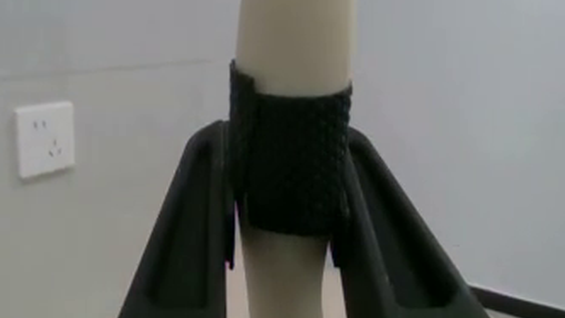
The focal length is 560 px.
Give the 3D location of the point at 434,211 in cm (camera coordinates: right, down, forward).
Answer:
(53.8, 19.1, 202.8)

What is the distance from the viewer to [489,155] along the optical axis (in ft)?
6.386

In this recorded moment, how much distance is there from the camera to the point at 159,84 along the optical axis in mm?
865

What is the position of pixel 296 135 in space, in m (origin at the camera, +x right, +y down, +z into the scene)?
(0.002, -0.004, 0.090)

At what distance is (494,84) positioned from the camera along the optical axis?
6.193 ft

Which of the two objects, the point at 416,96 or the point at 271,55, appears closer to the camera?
the point at 271,55

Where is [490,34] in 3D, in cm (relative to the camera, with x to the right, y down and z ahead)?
(66.6, -39.9, 185.7)

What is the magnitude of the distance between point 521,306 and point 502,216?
364 millimetres

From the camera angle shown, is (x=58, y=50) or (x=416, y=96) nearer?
(x=58, y=50)

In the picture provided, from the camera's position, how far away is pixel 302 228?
96 millimetres

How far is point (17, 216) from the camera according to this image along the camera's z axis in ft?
2.142

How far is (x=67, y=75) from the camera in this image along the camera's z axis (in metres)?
0.691

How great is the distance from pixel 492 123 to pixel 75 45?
155.4cm

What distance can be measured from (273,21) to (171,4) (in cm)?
82.1

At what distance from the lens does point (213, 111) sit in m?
1.015

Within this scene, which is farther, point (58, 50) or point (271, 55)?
point (58, 50)

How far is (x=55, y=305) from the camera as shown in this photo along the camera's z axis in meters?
0.728

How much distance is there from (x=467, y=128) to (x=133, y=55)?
1.419 meters

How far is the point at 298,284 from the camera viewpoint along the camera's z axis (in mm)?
104

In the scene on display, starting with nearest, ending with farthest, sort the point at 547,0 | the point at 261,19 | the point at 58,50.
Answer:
1. the point at 261,19
2. the point at 58,50
3. the point at 547,0

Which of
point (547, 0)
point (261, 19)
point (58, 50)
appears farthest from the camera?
point (547, 0)

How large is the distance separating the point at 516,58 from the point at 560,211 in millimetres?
540

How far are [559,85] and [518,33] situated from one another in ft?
0.698
